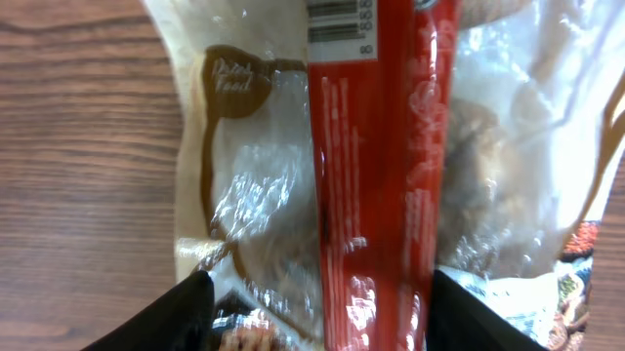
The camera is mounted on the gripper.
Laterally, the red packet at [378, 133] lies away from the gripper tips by 1.5 centimeters right.
